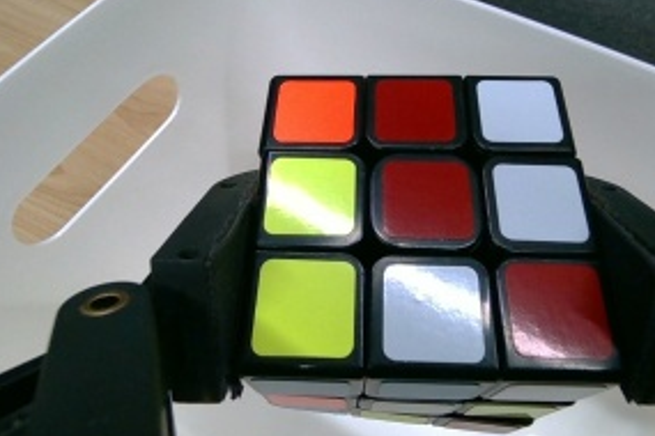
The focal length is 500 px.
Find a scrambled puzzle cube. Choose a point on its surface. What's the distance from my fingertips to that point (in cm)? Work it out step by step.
Where the fingertips would meet: at (410, 219), depth ≈ 11.2 cm
Scrambled puzzle cube: at (428, 226), depth ≈ 8.7 cm
Forward = object depth - fingertip depth = 8.7 - 11.2 = -2.5 cm
Right of the fingertips ≈ 0.1 cm
Down from the fingertips ≈ 0.0 cm
Distance = sqrt(forward^2 + right^2 + down^2) = sqrt((-2.5)^2 + 0.1^2 + 0.0^2) = 2.5 cm
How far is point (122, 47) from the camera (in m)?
0.178
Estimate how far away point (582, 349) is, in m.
0.077
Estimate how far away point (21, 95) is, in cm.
15.4
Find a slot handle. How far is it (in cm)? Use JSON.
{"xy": [93, 175], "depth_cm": 30.7}
